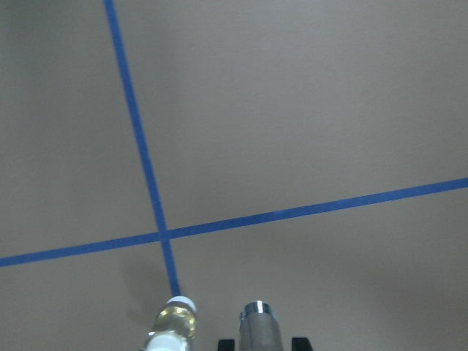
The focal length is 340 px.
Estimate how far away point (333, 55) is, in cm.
33.9
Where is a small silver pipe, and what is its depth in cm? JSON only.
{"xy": [259, 330], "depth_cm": 16.1}
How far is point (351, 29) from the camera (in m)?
0.337
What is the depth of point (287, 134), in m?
0.346
